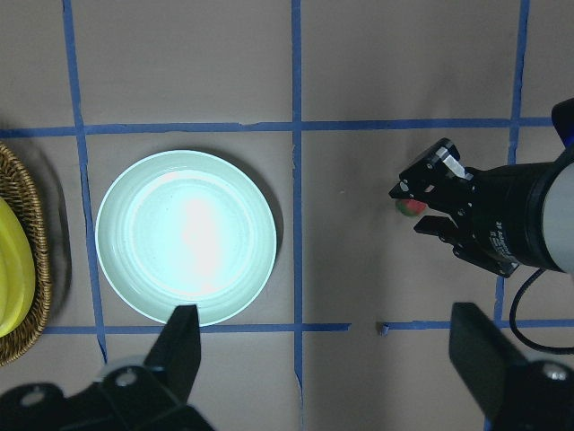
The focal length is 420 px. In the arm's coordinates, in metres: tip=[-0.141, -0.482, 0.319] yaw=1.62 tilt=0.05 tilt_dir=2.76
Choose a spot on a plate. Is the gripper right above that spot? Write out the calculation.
Plate: at (186, 235)
Going straight down, the gripper lands at: (305, 202)
Gap right in the image ≈ -0.135 m
Gap up in the image ≈ -0.034 m
Image right, in the arm's axes = (cos(yaw), sin(yaw)) = (cos(1.62), sin(1.62)) = (-0.049, 0.999)
Image up, in the arm's axes = (-sin(yaw), cos(yaw)) = (-0.999, -0.049)
Move = gap right × image right + gap up × image up = -0.135 × (-0.049, 0.999) + (-0.034) × (-0.999, -0.049) = (0.041, -0.133) m
Goal = tip + move = (-0.141, -0.482) + (0.041, -0.133) = (-0.100, -0.615) m
Distance to move = √(0.041² + (-0.133)²) = 0.139 m
Lined up (within 0.02 m)? 0.139 ≥ 0.02, so no
